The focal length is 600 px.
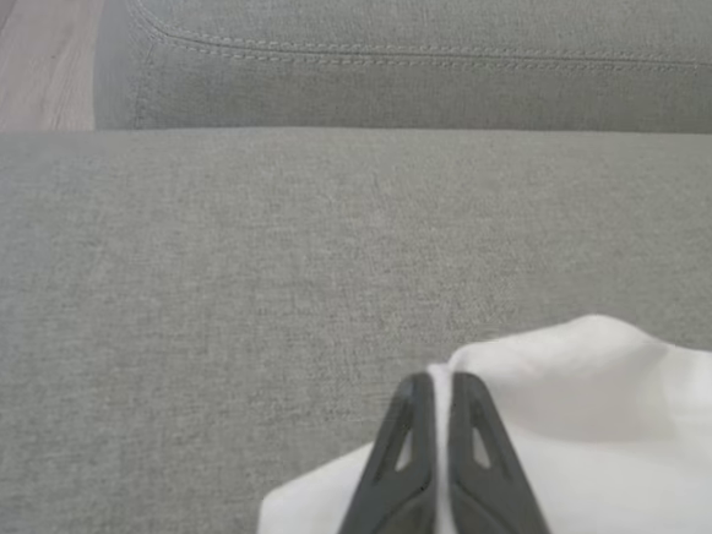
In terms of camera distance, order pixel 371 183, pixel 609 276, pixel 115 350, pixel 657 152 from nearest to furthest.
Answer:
1. pixel 115 350
2. pixel 609 276
3. pixel 371 183
4. pixel 657 152

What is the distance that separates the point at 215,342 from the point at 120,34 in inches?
11.35

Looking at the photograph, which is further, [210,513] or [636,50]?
[636,50]

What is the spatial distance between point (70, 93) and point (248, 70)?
65.4 cm

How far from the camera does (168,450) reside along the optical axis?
13.3 cm

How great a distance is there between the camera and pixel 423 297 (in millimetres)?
167

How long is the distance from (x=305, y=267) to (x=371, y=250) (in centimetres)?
2.1

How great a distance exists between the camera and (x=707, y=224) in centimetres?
19.7

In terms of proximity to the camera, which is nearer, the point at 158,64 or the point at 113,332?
the point at 113,332

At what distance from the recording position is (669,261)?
182 millimetres

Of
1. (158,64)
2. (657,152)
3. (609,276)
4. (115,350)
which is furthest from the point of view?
(158,64)

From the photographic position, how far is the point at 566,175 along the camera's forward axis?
218 millimetres

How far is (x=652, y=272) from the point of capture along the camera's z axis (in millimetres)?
177

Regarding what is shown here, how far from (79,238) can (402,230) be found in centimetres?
9.4

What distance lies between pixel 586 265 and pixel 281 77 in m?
0.230

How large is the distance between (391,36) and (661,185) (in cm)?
19.7

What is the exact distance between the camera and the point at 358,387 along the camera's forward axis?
0.145 meters

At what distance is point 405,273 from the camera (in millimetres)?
175

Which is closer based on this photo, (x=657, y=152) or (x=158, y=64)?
(x=657, y=152)

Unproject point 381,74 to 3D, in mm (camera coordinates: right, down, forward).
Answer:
(16, -109, 357)

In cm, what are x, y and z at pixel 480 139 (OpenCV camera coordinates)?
(4.9, -5.0, 23.7)

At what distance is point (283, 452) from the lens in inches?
5.21

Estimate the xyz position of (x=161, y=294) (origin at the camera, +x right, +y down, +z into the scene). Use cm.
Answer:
(-5.1, 0.8, 16.8)
